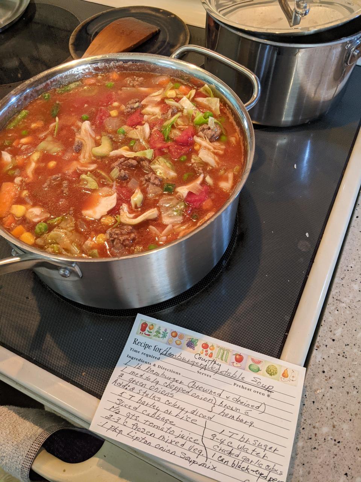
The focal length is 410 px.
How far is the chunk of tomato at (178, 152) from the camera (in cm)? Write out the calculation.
Endpoints: (168, 148), (191, 148)
Physical span ≈ 2.2 cm
Apparent span = 191 - 168 = 23 px
Depth = focal length * physical span / apparent span = 410 * 2.2 / 23 = 39.2 cm
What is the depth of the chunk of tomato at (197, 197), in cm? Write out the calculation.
Endpoints: (188, 204), (207, 186)
Physical span ≈ 2.3 cm
Apparent span = sqrt((207 - 188)^2 + (204 - 186)^2) = 26 px
Depth = focal length * physical span / apparent span = 410 * 2.3 / 26 = 36.3 cm
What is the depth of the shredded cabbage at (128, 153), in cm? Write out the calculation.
Endpoints: (110, 152), (153, 156)
Physical span ≈ 4.1 cm
Apparent span = sqrt((153 - 110)^2 + (156 - 152)^2) = 43 px
Depth = focal length * physical span / apparent span = 410 * 4.1 / 43 = 39.1 cm
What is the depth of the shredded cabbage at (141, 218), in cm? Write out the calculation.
Endpoints: (119, 211), (158, 216)
Physical span ≈ 3.3 cm
Apparent span = sqrt((158 - 119)^2 + (216 - 211)^2) = 39 px
Depth = focal length * physical span / apparent span = 410 * 3.3 / 39 = 34.7 cm
